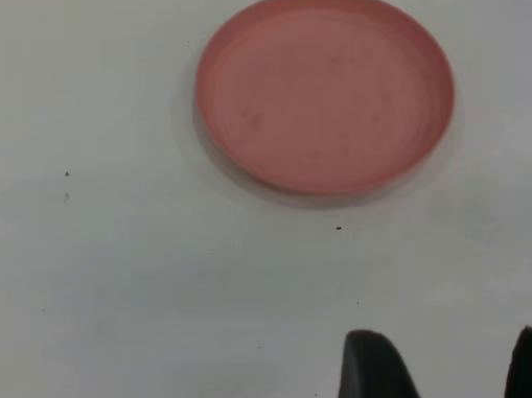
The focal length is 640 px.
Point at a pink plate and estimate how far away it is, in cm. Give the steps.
Pixel: (326, 93)
Edges: (197, 85), (454, 98)
Apparent size = sqrt((454 - 197)^2 + (98 - 85)^2) = 257 px
Actual size: about 20.0 cm
Distance = focal length * actual size / apparent size = 640 * 20.0 / 257 = 49.8 cm
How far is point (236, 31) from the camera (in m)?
0.533
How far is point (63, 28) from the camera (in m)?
0.551
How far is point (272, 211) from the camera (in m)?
0.478
